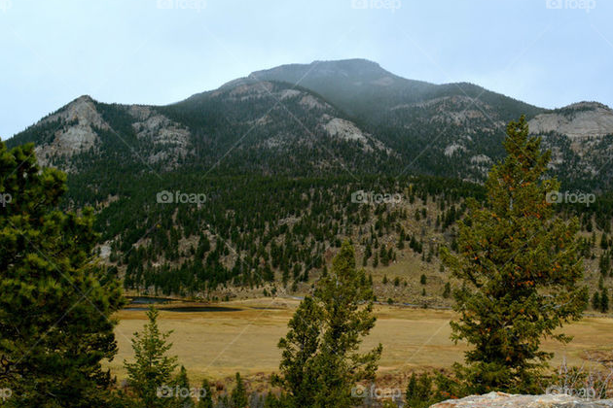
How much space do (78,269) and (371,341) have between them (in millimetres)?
45877

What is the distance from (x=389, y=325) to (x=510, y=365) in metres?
55.3

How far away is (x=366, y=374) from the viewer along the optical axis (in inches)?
932

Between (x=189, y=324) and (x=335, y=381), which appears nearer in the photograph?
(x=335, y=381)

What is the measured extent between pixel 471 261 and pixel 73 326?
15.1m

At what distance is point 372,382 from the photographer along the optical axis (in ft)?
108

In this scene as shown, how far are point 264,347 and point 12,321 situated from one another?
42.4 metres

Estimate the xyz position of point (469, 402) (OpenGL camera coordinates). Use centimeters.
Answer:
(342, -416, -835)

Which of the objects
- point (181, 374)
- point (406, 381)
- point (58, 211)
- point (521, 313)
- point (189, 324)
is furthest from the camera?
point (189, 324)

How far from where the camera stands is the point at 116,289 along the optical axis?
16713 mm

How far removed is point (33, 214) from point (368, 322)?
16.6 m

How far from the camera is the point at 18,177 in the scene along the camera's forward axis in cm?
1606

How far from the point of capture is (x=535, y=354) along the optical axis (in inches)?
597

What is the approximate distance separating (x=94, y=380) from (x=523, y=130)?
72.8 ft

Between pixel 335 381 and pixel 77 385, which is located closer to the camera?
pixel 77 385

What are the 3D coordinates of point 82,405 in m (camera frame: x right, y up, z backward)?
(-9.26, -8.56, -18.89)

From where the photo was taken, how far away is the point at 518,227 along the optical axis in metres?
15.7

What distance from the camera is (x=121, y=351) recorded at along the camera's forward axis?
163ft

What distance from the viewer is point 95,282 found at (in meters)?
15.8

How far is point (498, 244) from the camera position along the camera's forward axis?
16.0 metres

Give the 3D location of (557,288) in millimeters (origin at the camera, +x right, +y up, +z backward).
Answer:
(9644, -3257, -15134)

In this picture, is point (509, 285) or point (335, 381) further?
point (335, 381)

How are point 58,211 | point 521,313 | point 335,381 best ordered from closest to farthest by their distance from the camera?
1. point 521,313
2. point 58,211
3. point 335,381
